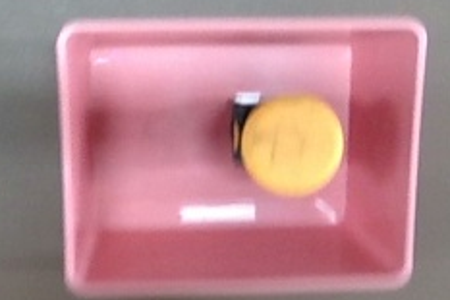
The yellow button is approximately 4.3 cm in width.
